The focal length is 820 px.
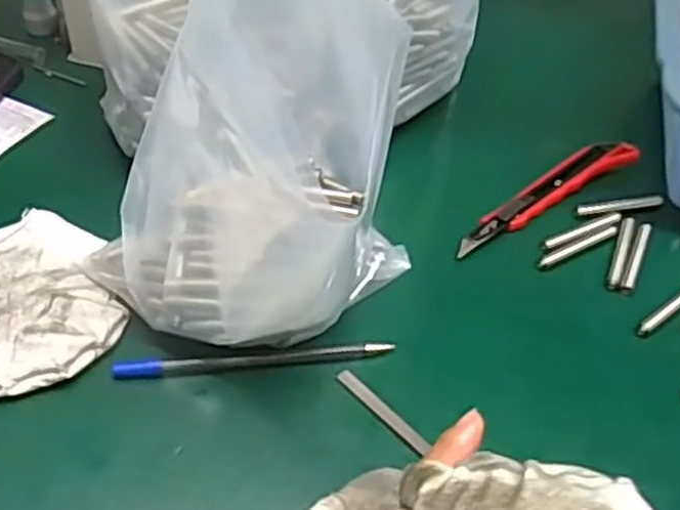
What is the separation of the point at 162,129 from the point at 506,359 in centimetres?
21.9

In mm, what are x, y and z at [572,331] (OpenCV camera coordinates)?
(128, 42, 454)

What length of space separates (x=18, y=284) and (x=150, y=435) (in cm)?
12.3

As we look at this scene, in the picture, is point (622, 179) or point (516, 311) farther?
point (622, 179)

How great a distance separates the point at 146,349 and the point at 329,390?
0.098m

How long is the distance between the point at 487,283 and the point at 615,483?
0.235 metres

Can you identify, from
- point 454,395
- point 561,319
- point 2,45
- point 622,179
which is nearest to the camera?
point 454,395

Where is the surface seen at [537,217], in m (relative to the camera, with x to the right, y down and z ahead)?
(0.121, -0.023, 0.506)

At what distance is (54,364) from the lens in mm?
397

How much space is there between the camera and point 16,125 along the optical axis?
548 millimetres

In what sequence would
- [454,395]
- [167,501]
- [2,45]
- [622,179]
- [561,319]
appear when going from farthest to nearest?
1. [2,45]
2. [622,179]
3. [561,319]
4. [454,395]
5. [167,501]

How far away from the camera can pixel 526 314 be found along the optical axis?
461mm

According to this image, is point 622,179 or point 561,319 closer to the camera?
point 561,319

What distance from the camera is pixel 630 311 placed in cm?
46.3

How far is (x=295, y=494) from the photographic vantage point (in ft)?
1.228

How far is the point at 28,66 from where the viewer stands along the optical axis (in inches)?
23.15

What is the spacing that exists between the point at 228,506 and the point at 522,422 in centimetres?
15.0

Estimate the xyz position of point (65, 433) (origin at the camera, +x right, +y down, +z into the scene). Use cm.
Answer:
(-13.1, 8.5, 38.5)

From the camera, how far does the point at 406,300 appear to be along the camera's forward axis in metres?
0.459

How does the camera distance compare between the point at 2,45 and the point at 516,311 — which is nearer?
the point at 516,311

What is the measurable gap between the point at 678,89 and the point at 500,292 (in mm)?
148

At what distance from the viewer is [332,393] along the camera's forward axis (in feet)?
1.349

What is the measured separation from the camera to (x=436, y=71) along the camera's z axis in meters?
0.531
